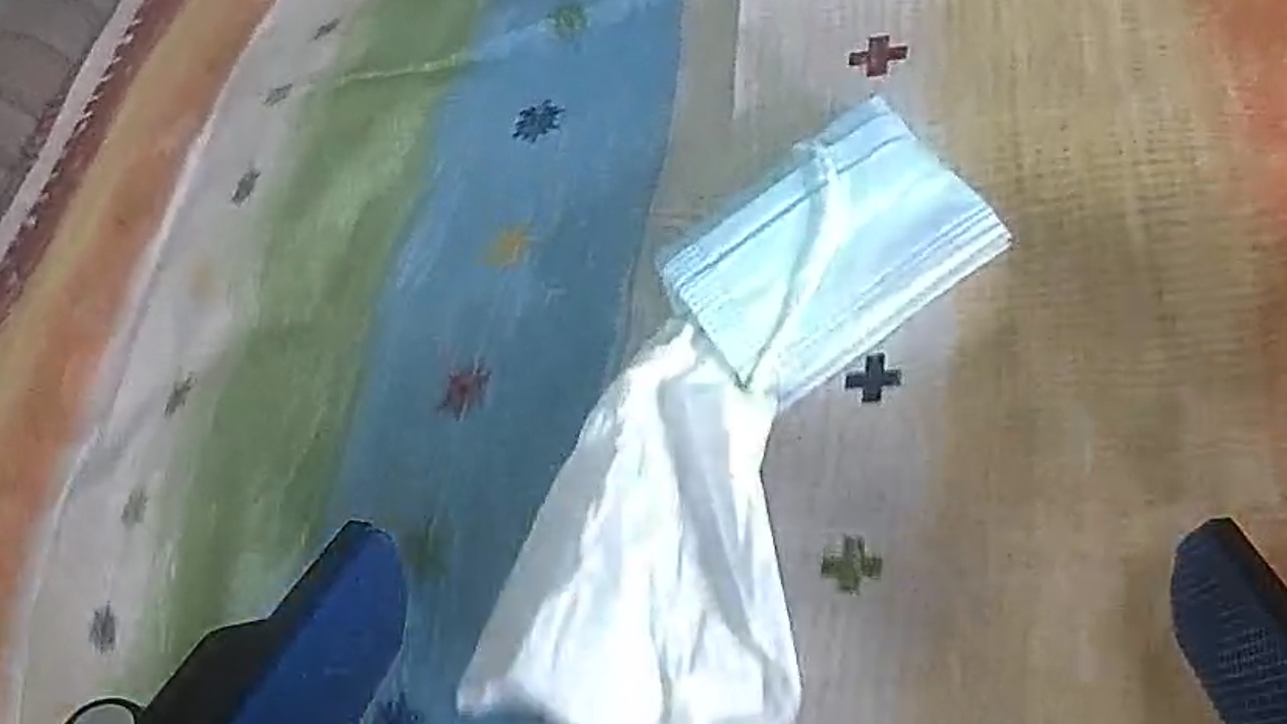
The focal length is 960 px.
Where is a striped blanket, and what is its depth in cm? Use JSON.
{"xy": [1264, 219], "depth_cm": 25.0}
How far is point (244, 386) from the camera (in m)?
0.37
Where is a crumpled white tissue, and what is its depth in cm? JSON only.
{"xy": [666, 577], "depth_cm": 22.7}
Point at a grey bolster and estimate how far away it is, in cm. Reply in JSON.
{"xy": [6, 95], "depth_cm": 66.3}
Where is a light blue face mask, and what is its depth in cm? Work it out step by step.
Location: (845, 258)
Edge pixels: (704, 347), (947, 164)
Apparent span = sqrt((947 - 704)**2 + (347 - 164)**2) = 304 px
Actual span ~ 9.2 cm
Distance from the camera = focal length * actual span / apparent span = 960 * 9.2 / 304 = 29.1 cm
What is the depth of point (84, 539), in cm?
35.3
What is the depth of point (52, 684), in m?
0.31
